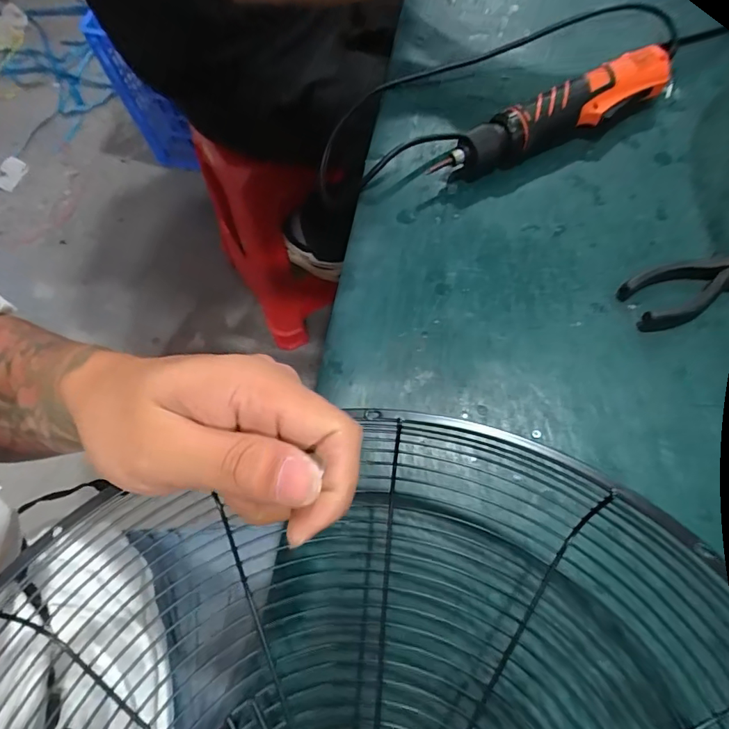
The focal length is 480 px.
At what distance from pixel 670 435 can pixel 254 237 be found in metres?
0.846

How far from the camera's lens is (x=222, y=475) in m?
0.178

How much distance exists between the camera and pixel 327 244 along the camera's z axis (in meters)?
0.931

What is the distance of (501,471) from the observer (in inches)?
12.89

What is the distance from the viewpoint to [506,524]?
328mm

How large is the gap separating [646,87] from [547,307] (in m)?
0.272

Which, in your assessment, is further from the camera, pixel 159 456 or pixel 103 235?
pixel 103 235

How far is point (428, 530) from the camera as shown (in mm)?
328

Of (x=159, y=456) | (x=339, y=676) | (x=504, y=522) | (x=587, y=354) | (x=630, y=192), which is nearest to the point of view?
(x=159, y=456)

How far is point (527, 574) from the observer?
318 millimetres

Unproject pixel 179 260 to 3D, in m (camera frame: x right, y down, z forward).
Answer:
(-0.671, -0.378, 1.759)

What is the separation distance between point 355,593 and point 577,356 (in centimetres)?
24.2

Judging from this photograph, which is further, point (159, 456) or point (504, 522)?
point (504, 522)

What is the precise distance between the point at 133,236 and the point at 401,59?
149.5 cm

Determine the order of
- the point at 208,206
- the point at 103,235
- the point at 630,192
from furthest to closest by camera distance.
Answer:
the point at 103,235 → the point at 208,206 → the point at 630,192

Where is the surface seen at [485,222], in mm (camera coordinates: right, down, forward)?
(108, -128, 434)

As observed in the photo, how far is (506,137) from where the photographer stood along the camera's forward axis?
449 mm

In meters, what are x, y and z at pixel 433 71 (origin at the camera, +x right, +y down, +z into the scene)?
(0.074, -0.316, 0.523)

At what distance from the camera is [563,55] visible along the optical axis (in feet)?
1.773

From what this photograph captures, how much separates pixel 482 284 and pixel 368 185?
14.5 cm

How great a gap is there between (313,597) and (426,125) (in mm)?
459

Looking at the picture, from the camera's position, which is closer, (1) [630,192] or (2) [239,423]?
(2) [239,423]

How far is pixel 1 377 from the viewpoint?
0.278 m
